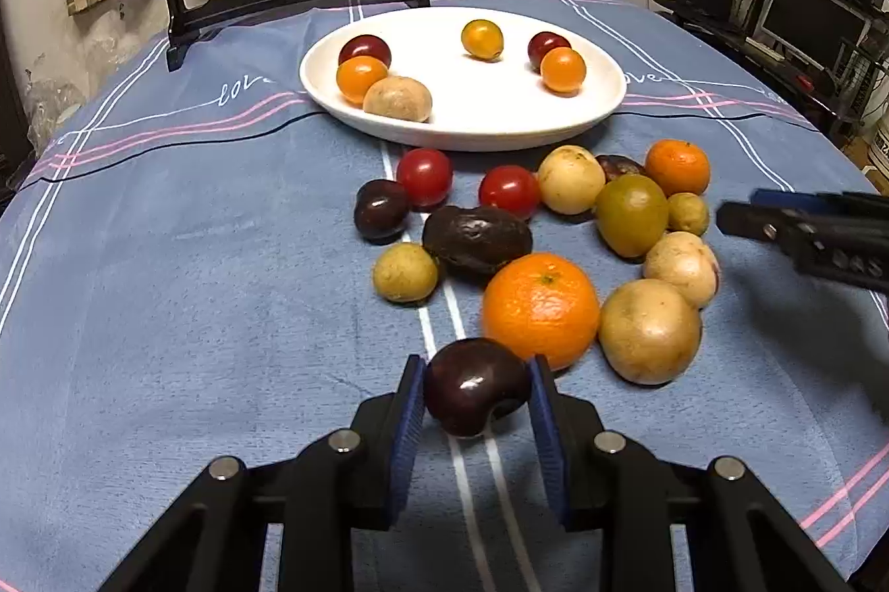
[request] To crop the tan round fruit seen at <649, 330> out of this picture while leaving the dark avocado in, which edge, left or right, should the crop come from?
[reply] Right.
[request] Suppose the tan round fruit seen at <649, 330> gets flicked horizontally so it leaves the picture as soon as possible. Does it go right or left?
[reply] Right.
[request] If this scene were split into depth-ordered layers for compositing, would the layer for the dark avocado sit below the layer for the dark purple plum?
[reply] Yes.
